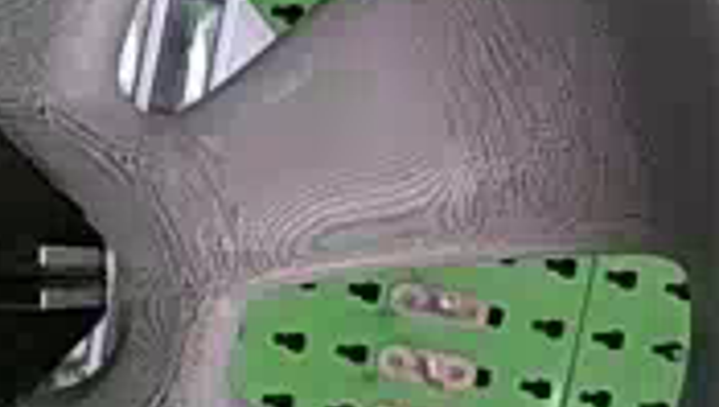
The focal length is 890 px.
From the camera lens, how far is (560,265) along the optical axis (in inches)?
27.42

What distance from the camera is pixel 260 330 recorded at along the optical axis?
27.88 inches

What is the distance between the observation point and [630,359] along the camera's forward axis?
27.12 inches

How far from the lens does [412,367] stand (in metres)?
0.697

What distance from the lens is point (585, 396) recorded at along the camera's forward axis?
69.4cm

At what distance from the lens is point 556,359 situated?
2.270 feet

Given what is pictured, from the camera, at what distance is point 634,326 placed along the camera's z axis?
0.689 metres

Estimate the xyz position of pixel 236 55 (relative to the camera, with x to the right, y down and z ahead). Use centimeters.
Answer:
(-7.6, -9.3, 58.5)

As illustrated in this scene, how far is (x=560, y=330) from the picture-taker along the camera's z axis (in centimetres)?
69.7

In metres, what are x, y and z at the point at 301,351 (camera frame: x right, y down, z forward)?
(-0.044, 0.119, 0.711)

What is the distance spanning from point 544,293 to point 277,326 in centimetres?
21.3
